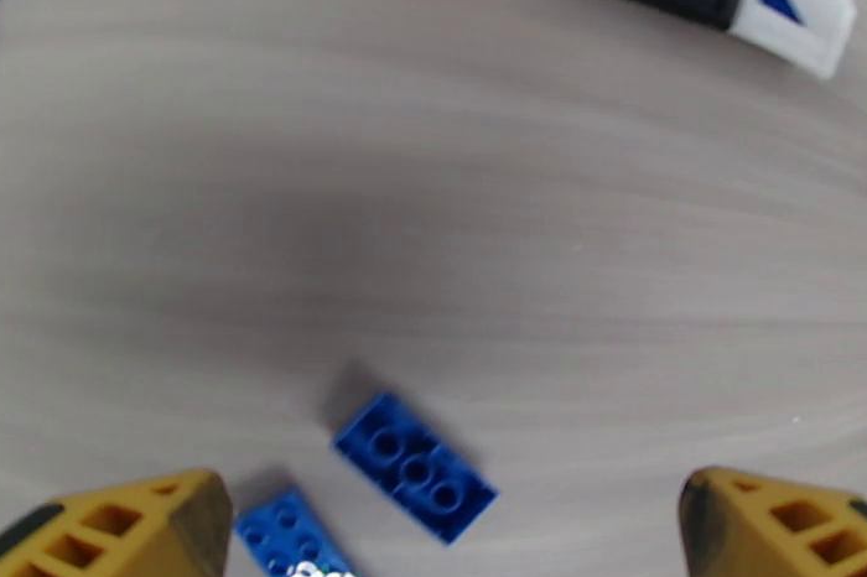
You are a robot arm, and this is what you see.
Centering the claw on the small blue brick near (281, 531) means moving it 2.6in left and 3.6in down.
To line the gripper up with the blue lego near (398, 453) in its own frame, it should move 0.8in left and 2.8in down.
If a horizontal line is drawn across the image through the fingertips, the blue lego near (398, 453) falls above it.
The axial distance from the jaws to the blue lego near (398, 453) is 3.0in.
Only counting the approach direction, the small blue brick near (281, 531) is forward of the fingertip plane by 1.9in.
